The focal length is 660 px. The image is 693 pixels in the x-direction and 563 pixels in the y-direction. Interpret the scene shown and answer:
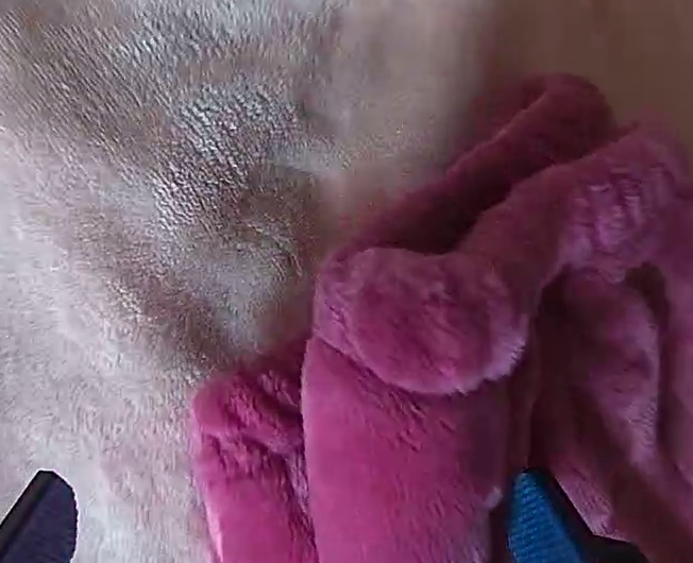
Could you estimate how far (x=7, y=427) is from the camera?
0.14 metres

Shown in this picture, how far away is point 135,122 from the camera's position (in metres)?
0.16

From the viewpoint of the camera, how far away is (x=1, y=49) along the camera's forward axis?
0.15m

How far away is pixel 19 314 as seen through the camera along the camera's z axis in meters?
0.15

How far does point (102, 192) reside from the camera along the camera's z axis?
0.504 feet

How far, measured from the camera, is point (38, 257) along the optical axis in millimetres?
149

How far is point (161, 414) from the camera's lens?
15.6 centimetres

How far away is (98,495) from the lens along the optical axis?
0.15 m
